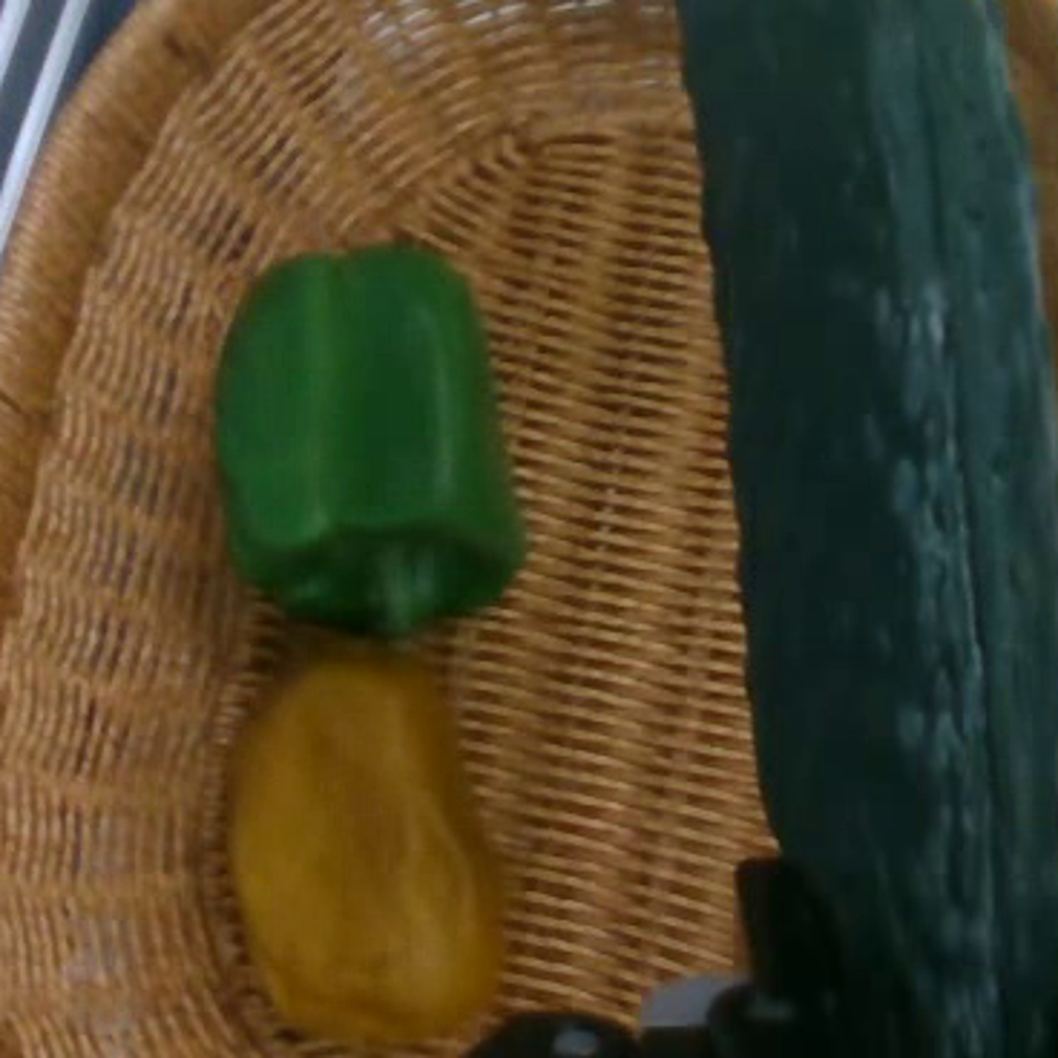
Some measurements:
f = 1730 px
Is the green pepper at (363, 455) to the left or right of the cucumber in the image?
left
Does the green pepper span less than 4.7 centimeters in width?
no
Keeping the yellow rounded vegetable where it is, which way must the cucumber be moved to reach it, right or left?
left
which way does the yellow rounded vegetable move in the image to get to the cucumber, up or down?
up
